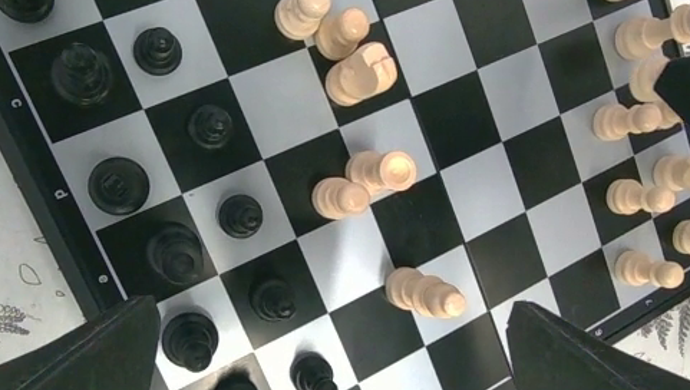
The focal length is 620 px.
Which is further into the scene, the point at (16,383) or the board @ (452,43)? -> the board @ (452,43)
Where along the depth axis is the point at (19,26), counting from the camera? Use cm. -> 20.0 cm
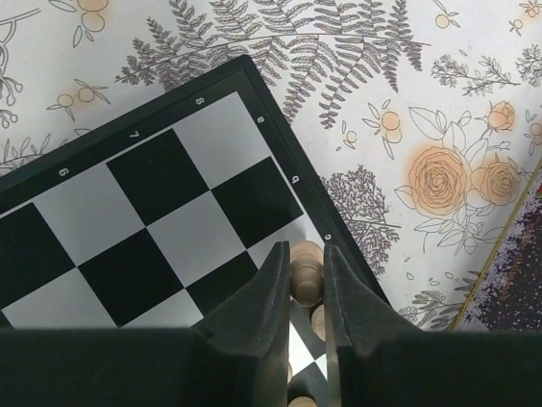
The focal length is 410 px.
Which is further into the scene, the board @ (99,224) or the point at (373,251)? -> the point at (373,251)
Where along the depth axis is the point at (137,157), counting from the camera? Use cm. -> 18.4 cm
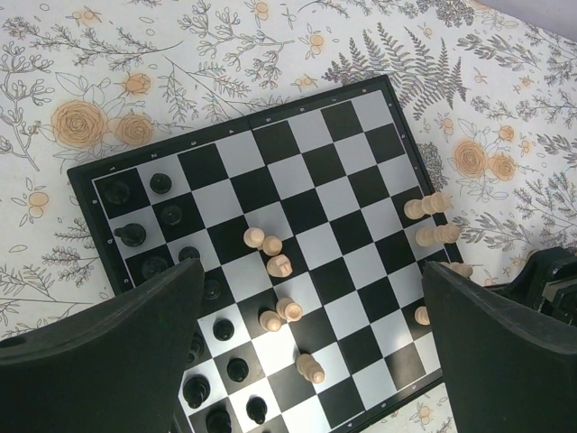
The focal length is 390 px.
Where along the depth axis is the point at (434,254), counting from the camera? Use cm. -> 34.6 cm
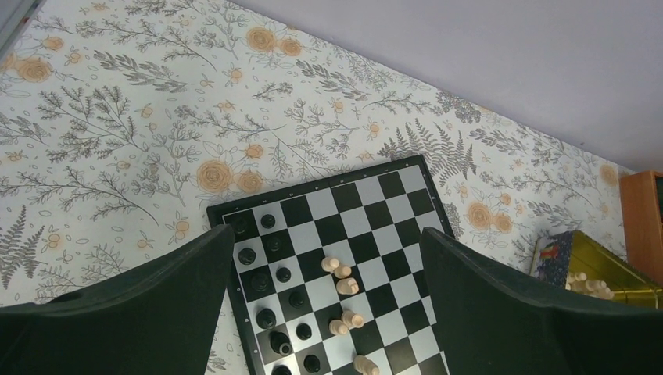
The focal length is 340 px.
Where along the depth axis is the point at (360,310), counting from the camera? Use cm. -> 37.5 cm
